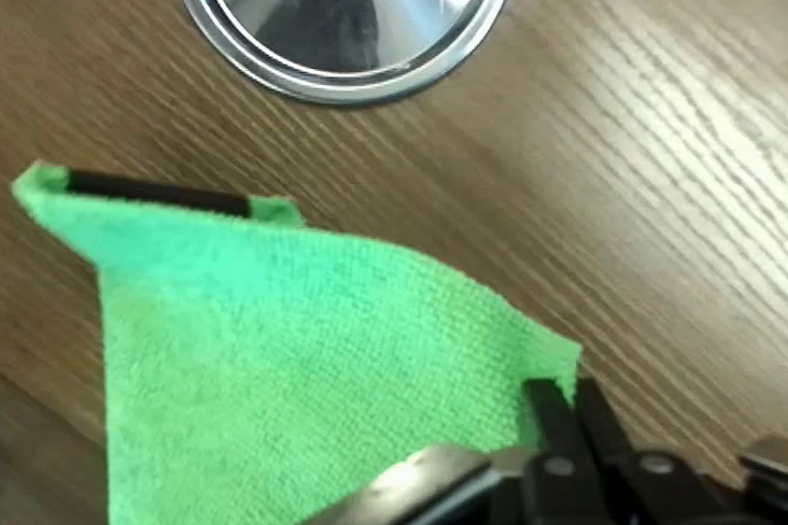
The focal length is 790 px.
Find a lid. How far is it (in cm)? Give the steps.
Pixel: (345, 31)
Edges: (202, 32), (487, 32)
Apparent size = 487 - 202 = 285 px
Actual size ≈ 8.6 cm
Depth = focal length × actual size / apparent size = 790 × 8.6 / 285 = 23.8 cm
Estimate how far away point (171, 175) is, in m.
0.247
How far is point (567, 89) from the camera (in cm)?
24.6
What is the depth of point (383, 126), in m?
0.246
